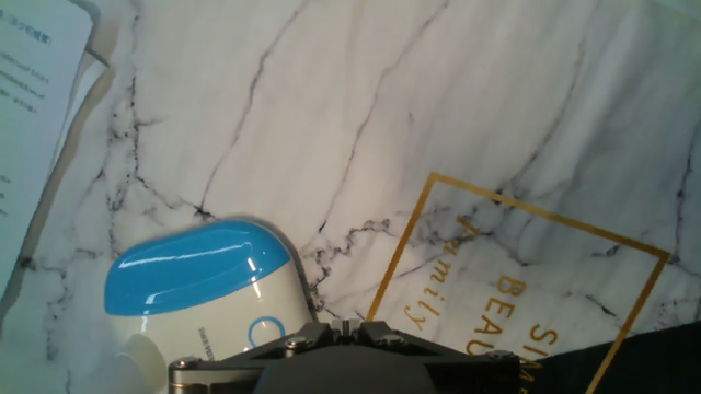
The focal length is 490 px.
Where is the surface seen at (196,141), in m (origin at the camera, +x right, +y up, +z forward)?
(-0.121, 0.039, 0.382)

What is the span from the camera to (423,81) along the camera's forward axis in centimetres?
35.1

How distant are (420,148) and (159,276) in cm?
21.6

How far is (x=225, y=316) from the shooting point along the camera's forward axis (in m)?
0.36

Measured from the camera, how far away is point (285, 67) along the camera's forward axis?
36.4cm

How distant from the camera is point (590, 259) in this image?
0.35 metres

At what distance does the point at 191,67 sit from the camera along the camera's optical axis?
1.227 feet

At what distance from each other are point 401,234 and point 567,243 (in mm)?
118

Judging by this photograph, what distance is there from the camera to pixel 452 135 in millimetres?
353

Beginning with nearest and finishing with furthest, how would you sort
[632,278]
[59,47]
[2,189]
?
[632,278], [59,47], [2,189]

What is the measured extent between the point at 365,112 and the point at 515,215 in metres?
0.13

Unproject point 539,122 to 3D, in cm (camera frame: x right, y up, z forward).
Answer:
(12.8, 4.9, 34.3)

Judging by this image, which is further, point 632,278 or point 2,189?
point 2,189

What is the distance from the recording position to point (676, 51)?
32.4cm

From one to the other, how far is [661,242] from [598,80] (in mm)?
121

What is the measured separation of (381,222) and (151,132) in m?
0.19

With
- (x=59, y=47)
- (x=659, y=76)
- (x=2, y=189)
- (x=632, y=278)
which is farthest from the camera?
(x=2, y=189)

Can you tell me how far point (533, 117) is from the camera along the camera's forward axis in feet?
1.13

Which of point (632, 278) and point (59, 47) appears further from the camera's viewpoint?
point (59, 47)

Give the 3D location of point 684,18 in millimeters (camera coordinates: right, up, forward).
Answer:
(213, 113, 320)

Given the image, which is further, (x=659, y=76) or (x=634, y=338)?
(x=634, y=338)

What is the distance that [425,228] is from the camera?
0.37m

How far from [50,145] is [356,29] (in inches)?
10.07
